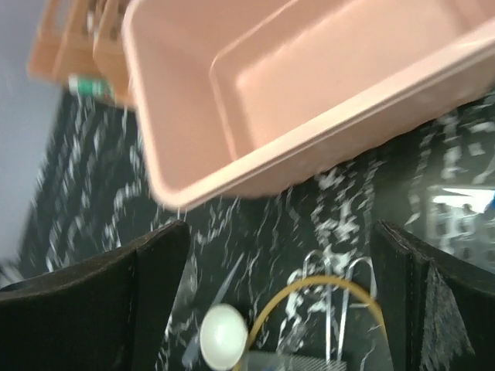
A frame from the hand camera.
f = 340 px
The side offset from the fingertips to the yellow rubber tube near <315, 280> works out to 2.9 cm right.
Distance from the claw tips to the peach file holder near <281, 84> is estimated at 28.0 cm.
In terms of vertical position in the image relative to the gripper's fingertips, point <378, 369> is further down.
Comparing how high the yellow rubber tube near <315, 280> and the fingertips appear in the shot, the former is lower.
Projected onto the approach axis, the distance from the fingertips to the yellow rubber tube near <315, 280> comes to 6.1 cm.
